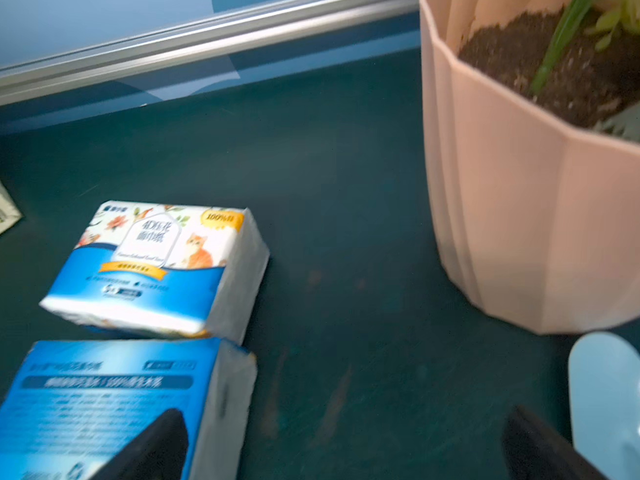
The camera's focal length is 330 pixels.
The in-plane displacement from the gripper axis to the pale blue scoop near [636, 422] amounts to 18.5cm right and 9.5cm down.
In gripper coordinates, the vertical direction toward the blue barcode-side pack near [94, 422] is down.
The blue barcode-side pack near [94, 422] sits 17.4cm from the gripper's fingertips.
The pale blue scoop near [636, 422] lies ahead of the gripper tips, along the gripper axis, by 7.6cm.
